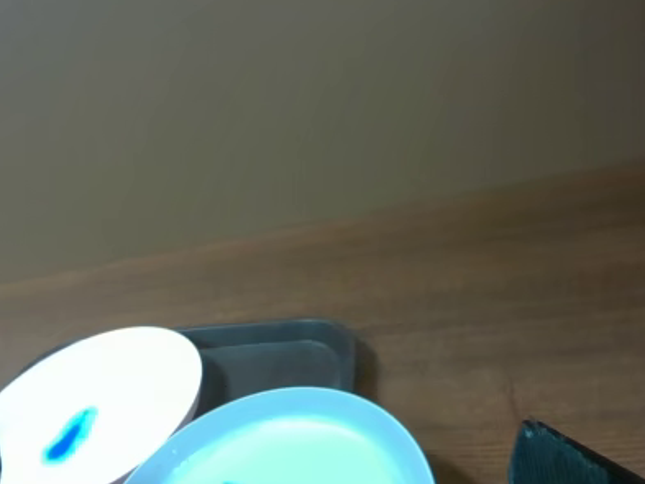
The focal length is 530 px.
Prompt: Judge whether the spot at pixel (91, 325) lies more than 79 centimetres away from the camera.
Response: No

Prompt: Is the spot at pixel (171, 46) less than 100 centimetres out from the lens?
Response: Yes

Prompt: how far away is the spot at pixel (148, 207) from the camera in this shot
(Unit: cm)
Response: Its depth is about 62.2 centimetres.

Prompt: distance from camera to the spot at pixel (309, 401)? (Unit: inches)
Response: Estimated at 13.0 inches.

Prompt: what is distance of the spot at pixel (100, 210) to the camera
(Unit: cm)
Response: That's 62.3 centimetres.

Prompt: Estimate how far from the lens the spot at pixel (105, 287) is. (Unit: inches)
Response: Somewhere near 22.8 inches.

